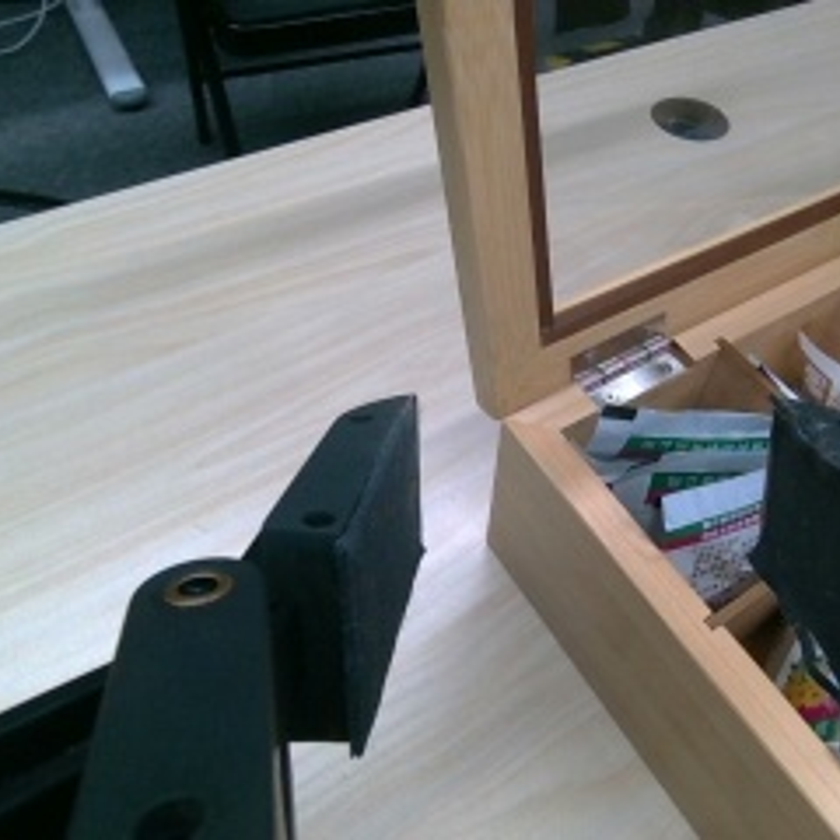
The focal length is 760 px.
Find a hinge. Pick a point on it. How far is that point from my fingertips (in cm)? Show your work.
Where the fingertips would meet: at (596, 470), depth ≈ 11.4 cm
Hinge: at (631, 362), depth ≈ 23.8 cm
Forward = object depth − fingertip depth = 23.8 − 11.4 = 12.4 cm
Right of the fingertips ≈ 2.2 cm
Down from the fingertips ≈ -2.6 cm
Distance = √(forward² + right² + down²) = √(12.4² + 2.2² + (-2.6)²) = 12.9 cm
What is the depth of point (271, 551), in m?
0.073
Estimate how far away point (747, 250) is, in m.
0.255
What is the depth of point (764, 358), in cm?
26.6
